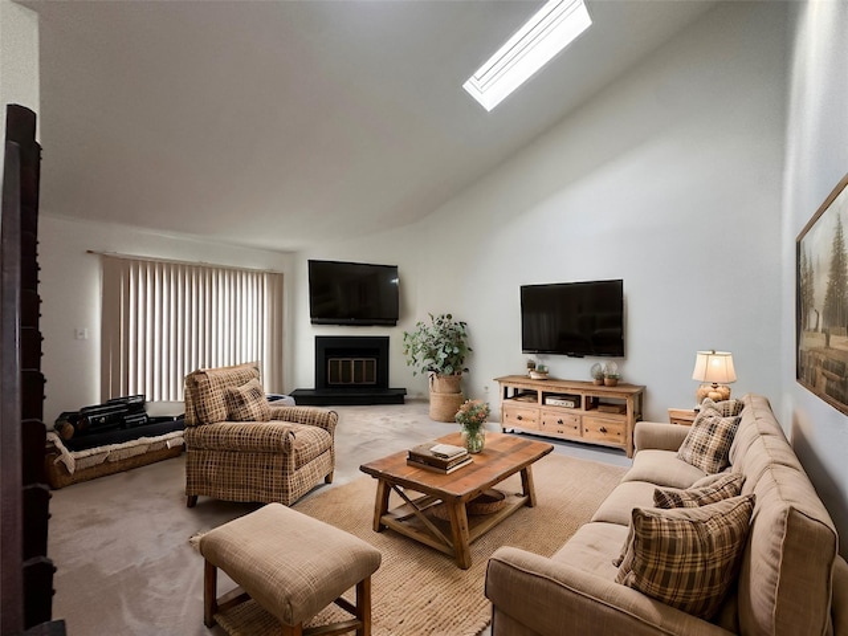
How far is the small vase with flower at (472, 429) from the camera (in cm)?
274.2
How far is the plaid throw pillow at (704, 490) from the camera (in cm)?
135.7
